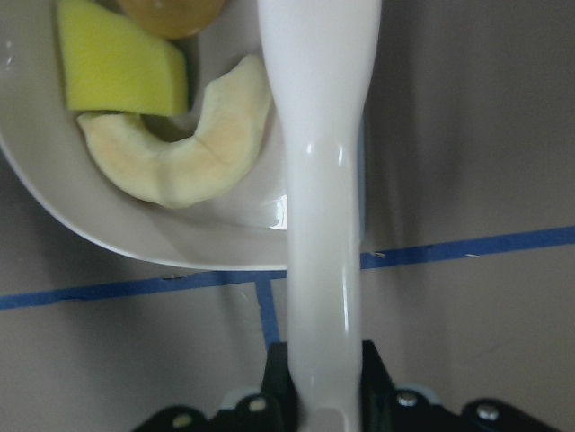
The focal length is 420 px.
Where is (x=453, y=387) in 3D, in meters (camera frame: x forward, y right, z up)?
(0.247, 0.098, -0.101)

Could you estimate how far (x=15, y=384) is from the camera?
0.963ft

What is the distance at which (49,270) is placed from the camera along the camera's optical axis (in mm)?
269

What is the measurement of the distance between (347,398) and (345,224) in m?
0.058

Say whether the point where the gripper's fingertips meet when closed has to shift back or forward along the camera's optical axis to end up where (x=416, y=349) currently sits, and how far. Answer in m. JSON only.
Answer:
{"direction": "forward", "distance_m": 0.085}

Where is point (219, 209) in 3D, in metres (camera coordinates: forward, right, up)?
(0.233, -0.038, 0.005)

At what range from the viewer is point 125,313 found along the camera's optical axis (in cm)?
26.8

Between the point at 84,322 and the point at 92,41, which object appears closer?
the point at 92,41

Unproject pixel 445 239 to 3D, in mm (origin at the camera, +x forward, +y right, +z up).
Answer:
(229, 86, -12)

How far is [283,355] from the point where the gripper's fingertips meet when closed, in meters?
0.021

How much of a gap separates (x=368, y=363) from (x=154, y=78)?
173 millimetres

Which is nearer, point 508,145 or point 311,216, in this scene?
point 311,216

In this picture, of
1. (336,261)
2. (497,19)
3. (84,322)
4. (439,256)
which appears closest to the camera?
(336,261)

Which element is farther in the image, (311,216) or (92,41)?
(92,41)

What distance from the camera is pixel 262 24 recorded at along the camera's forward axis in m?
0.144

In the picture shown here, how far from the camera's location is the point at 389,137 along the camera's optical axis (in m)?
0.221

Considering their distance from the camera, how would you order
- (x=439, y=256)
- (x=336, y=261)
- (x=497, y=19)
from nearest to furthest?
(x=336, y=261), (x=497, y=19), (x=439, y=256)

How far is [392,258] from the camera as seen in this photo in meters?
0.236

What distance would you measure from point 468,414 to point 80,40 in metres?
0.239

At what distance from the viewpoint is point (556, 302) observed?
22.8 centimetres

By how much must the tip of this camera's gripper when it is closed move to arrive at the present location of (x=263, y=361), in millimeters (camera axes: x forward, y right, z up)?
(101, -28, -32)

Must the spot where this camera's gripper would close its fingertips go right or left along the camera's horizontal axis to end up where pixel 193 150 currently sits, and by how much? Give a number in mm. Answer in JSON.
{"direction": "left", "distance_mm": 60}

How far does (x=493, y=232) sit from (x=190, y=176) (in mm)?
163

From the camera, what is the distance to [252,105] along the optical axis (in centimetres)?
20.4

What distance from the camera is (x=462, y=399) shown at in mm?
248

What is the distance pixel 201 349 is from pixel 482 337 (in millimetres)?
169

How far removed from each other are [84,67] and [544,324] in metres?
0.286
